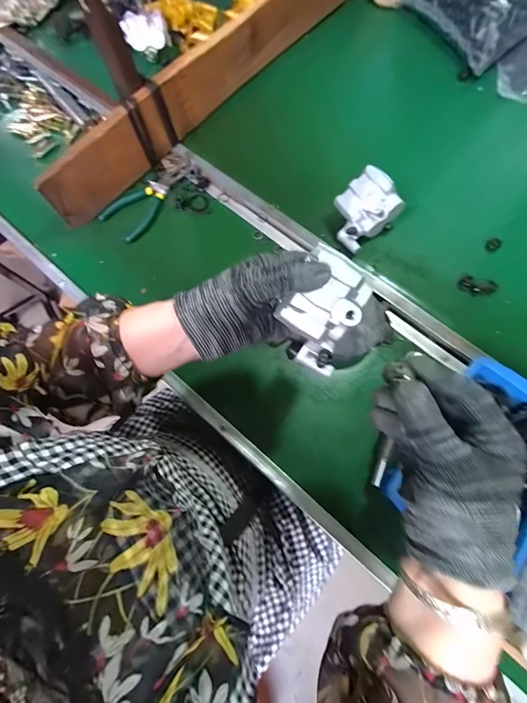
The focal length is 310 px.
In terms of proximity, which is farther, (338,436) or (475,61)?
(475,61)

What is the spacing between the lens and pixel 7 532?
0.552 feet

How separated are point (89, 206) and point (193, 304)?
36.2 centimetres

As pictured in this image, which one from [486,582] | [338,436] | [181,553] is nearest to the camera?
[486,582]

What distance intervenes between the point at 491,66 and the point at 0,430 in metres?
0.889

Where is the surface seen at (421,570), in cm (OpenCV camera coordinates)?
(10.3, 14.3, 20.2)

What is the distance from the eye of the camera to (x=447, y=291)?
449 mm

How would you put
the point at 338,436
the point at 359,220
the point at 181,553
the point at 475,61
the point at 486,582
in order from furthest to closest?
the point at 475,61, the point at 359,220, the point at 338,436, the point at 181,553, the point at 486,582

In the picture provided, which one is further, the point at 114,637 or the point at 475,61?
the point at 475,61

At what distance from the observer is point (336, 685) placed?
253mm

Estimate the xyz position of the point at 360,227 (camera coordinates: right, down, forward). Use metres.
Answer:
(0.138, -0.176, 0.440)

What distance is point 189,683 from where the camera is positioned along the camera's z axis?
16.3cm

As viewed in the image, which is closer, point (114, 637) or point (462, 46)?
point (114, 637)

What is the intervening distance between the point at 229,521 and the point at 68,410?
0.708 feet

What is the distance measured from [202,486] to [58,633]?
0.225m

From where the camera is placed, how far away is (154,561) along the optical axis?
20.5 cm

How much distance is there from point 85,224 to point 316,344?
1.412ft

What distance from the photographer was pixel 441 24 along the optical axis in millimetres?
560

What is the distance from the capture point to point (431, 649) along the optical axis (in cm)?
18.6

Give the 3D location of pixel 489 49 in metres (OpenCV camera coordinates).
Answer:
(0.387, -0.515, 0.530)

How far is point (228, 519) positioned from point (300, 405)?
0.162m

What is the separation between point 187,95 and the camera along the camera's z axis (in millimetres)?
488

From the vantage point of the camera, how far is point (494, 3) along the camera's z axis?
0.510 meters
